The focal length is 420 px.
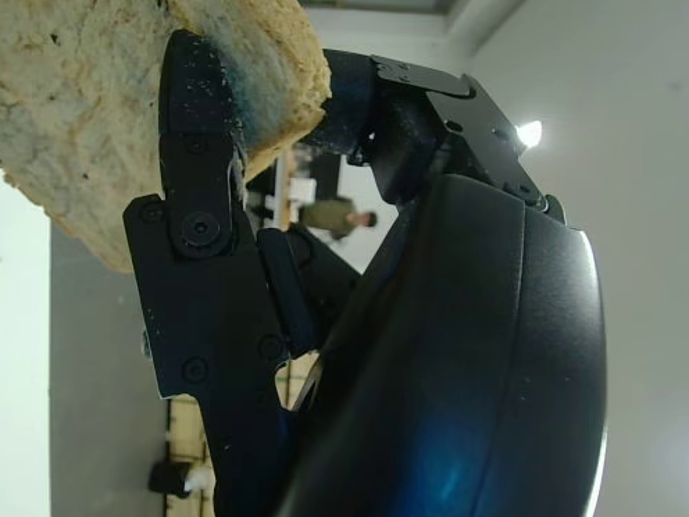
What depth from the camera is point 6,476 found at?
48.0cm

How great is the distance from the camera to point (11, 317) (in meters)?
0.478

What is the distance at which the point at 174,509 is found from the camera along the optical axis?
2728mm

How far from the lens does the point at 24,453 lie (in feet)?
1.681
